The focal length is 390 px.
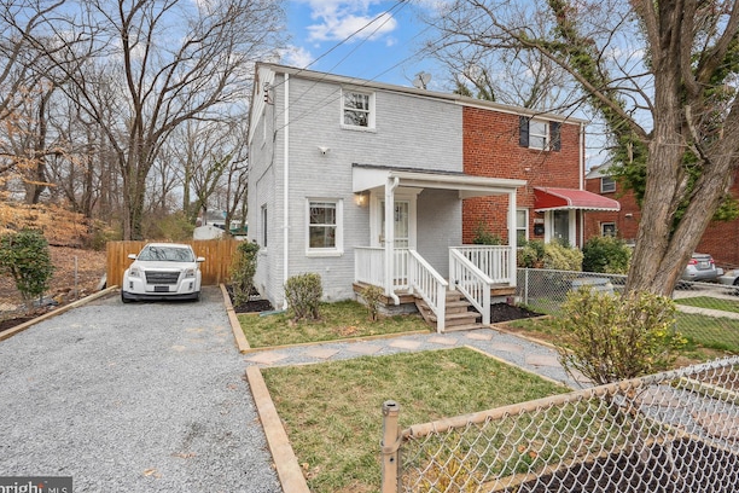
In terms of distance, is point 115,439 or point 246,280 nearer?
point 115,439

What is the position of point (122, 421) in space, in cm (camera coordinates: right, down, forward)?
(-241, 171, 383)

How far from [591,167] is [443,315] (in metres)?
15.9

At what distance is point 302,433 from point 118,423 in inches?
72.9

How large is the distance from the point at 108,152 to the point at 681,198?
21.8m

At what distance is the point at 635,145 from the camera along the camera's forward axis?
12.8 m

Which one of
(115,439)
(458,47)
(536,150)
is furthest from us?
(536,150)

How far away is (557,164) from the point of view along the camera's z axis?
44.5 feet

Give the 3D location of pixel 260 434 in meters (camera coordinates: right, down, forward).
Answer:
(-0.99, 1.70, 3.53)

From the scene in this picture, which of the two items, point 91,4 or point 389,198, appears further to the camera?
point 91,4

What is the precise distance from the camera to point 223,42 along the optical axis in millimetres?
16809

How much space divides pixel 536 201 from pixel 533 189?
17.4 inches

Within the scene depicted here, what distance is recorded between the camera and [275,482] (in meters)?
2.81

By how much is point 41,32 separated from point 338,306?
1506 centimetres

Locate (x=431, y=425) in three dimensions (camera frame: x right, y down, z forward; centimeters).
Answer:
(24, 68, 147)

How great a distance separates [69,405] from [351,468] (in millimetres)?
3377

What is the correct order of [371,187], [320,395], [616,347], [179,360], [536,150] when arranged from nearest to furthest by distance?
[616,347]
[320,395]
[179,360]
[371,187]
[536,150]

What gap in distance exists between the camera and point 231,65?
17.8m

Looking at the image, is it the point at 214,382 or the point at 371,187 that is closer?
the point at 214,382

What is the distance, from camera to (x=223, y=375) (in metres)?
5.12

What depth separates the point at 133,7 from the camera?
14.9 m

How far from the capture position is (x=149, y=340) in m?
6.95

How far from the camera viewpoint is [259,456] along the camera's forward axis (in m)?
3.17
